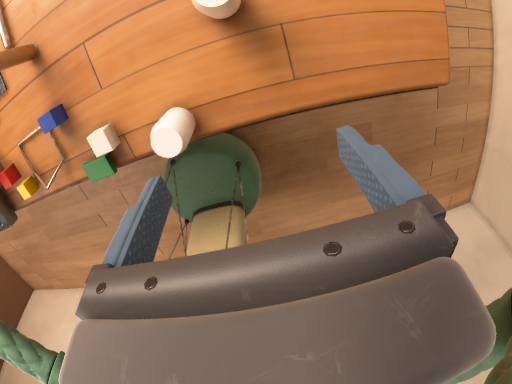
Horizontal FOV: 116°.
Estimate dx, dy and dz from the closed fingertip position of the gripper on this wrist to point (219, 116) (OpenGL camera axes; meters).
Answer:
(-0.067, 0.131, -0.324)

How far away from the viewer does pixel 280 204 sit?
1.60 m

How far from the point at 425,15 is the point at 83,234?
2.32 m

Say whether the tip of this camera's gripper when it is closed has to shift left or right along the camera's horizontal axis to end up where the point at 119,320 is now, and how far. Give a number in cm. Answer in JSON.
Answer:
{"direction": "left", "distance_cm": 3.4}

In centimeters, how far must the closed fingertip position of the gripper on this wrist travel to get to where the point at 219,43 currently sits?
35.2

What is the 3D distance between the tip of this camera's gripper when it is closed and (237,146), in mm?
1092

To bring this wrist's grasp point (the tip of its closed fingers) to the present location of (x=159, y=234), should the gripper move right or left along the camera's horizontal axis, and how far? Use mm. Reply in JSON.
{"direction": "left", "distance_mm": 50}

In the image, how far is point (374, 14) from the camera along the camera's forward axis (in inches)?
14.16

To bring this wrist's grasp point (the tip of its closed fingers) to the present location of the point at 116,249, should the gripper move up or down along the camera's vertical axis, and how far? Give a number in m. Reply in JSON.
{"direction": "down", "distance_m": 0.043}

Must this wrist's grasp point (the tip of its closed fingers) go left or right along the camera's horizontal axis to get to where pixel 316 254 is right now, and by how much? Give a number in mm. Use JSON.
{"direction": "right", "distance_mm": 19}

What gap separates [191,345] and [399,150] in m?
1.67

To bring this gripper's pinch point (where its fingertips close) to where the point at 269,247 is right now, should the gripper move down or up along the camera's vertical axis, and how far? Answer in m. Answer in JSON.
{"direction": "down", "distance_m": 0.031}

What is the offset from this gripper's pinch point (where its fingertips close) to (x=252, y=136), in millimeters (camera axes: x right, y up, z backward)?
(-14, 280, -1174)

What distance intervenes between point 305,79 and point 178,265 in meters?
0.46

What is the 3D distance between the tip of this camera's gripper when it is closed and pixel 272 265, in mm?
98

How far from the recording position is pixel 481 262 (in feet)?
4.17

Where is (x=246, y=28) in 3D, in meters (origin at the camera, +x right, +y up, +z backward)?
(-0.017, 0.288, -0.380)

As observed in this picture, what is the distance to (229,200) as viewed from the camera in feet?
4.23

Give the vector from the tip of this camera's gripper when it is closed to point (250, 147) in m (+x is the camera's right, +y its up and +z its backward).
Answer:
(-0.026, 0.226, -1.211)

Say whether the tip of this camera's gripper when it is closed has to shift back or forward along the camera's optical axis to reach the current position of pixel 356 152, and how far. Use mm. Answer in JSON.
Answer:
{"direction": "back", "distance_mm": 38}
